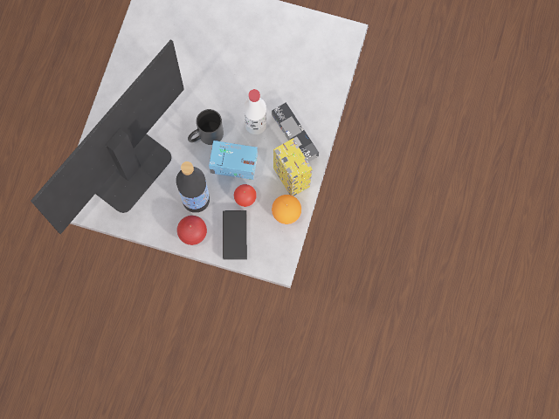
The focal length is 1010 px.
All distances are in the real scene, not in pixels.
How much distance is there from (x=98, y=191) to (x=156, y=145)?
206 mm

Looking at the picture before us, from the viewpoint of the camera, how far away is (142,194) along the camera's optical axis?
2787 millimetres

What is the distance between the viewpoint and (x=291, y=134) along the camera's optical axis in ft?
9.200

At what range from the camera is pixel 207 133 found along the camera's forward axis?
2.741m

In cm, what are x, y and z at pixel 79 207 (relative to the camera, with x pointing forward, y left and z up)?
(267.5, 52.7, 0.6)

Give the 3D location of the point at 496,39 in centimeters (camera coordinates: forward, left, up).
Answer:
(391.9, -84.0, 65.8)

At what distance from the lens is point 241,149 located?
9.028 feet

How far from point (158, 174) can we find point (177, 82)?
0.876 ft

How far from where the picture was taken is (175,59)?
2.576 metres

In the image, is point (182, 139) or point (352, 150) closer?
point (182, 139)

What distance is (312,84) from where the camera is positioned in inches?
113.40

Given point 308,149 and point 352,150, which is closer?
point 308,149

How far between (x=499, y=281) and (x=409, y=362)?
0.447 meters

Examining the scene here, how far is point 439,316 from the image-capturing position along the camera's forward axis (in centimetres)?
364.2

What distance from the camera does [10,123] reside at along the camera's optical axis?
12.532 feet

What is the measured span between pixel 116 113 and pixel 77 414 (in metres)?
1.472

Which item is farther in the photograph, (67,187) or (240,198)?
(240,198)
